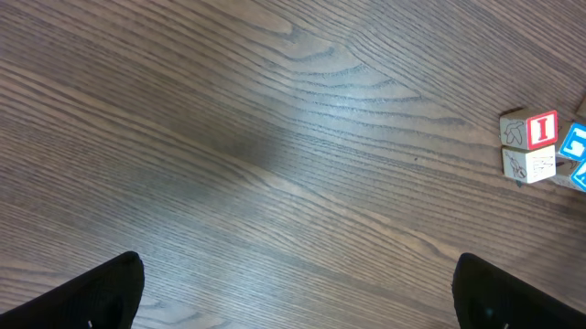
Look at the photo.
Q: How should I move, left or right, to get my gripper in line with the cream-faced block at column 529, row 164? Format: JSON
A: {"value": "right"}
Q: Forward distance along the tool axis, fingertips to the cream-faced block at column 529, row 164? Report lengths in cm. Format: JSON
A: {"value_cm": 17.6}
